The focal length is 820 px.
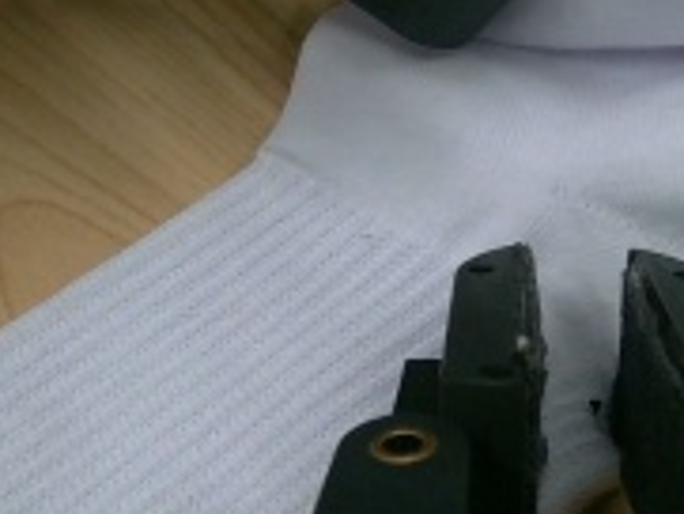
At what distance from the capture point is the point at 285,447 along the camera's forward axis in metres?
0.102

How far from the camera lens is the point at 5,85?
0.167m

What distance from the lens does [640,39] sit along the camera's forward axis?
12.3 centimetres

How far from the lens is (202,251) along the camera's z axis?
124 mm

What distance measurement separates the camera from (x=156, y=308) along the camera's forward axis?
118mm

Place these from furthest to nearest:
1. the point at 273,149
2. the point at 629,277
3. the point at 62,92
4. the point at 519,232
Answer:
the point at 62,92 → the point at 273,149 → the point at 519,232 → the point at 629,277

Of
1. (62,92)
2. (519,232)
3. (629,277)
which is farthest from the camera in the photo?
(62,92)

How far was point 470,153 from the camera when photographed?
4.84 inches

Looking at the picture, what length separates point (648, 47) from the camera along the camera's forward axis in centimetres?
12.7

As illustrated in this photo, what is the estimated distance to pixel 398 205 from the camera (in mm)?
123

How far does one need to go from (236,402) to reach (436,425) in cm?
4.2

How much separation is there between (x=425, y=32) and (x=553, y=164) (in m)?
0.029

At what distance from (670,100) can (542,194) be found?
2.7 centimetres

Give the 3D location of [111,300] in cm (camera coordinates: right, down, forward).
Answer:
(-3.1, 0.6, 12.0)

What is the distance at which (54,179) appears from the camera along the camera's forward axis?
5.93 inches

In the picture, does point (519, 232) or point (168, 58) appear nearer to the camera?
point (519, 232)

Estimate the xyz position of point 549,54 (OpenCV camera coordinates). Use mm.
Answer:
(34, -33, 133)

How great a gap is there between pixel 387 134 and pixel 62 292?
53 millimetres

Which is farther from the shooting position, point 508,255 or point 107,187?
point 107,187

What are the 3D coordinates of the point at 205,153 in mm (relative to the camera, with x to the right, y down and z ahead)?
(-22, -18, 148)

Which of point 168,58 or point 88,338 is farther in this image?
point 168,58

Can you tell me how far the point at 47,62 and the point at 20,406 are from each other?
0.080 meters

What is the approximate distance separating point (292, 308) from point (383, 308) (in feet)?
0.040
